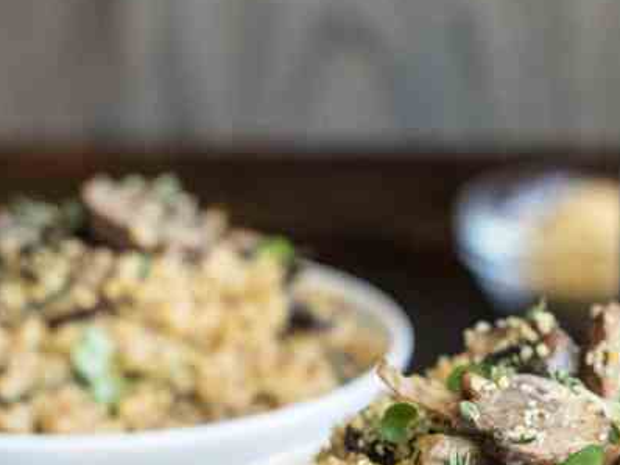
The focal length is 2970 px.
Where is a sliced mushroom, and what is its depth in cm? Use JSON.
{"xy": [150, 214], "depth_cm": 65.2}
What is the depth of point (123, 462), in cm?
60.4
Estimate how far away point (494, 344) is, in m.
0.56
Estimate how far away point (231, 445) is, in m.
0.61
